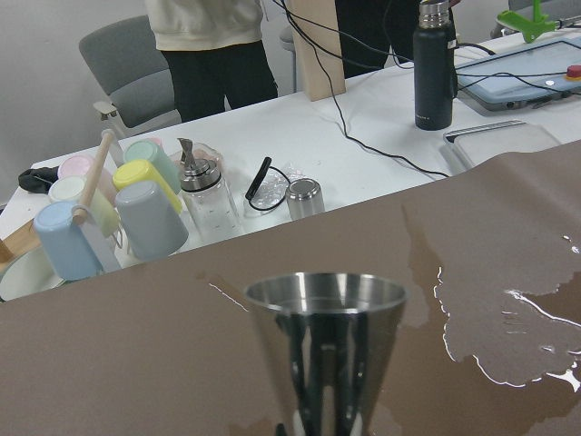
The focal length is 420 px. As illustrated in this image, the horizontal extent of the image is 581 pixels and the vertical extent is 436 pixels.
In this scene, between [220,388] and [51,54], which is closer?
[220,388]

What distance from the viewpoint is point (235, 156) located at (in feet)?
2.95

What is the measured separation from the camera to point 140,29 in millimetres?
1801

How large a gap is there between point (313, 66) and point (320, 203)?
490mm

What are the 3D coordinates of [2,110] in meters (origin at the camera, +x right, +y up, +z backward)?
(-1.405, 0.536, -2.043)

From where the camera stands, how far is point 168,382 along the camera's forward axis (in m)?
0.36

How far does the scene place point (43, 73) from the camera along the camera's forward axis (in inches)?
79.02

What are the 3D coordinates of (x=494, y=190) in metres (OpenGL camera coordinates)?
(0.230, 0.034, -0.477)

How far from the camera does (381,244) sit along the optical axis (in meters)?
0.44

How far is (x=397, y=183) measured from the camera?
27.96 inches

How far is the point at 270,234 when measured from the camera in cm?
49.1

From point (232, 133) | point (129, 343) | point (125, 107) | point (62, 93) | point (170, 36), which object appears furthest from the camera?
point (62, 93)

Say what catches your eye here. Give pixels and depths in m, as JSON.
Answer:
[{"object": "upright steel jigger", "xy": [325, 337], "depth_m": 0.161}]

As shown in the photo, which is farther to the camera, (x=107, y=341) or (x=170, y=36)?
(x=170, y=36)

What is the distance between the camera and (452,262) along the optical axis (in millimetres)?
406

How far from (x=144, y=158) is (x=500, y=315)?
47.9cm

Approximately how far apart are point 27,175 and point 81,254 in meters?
0.53

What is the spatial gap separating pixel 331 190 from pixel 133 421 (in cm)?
48.8
